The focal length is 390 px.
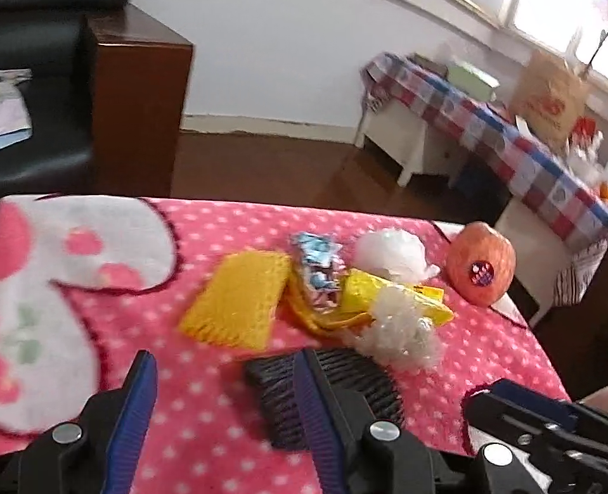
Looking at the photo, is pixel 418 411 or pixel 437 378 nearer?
pixel 418 411

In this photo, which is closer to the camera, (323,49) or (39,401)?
(39,401)

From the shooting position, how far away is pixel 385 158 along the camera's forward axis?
6.356ft

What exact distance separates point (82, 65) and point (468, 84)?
153.6 cm

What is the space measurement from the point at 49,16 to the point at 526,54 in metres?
2.287

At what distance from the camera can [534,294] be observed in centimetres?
129.9

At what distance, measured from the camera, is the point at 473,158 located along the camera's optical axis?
1904mm

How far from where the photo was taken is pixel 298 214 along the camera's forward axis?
37.1 centimetres

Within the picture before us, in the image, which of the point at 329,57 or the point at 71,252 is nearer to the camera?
the point at 71,252

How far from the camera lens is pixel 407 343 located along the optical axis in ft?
0.781

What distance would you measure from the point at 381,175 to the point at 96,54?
147.5 cm

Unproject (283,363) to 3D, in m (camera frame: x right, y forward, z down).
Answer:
(-0.011, 0.228, 0.070)

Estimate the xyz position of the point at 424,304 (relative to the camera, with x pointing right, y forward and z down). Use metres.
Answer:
(0.091, 0.280, 0.041)

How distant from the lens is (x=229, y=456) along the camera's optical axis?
19.2cm

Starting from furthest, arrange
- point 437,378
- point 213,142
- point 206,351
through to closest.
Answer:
point 213,142, point 437,378, point 206,351

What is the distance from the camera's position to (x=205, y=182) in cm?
130.6

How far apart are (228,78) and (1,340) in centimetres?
149.1

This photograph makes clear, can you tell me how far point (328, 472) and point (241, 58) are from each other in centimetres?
159.0

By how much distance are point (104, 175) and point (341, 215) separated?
0.535 m

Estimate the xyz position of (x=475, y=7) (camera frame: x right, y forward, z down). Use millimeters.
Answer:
(993, 1677, -1267)

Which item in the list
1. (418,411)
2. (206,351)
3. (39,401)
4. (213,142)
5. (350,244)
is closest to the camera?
(39,401)

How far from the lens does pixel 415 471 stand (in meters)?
0.068

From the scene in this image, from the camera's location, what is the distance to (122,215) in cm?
29.5
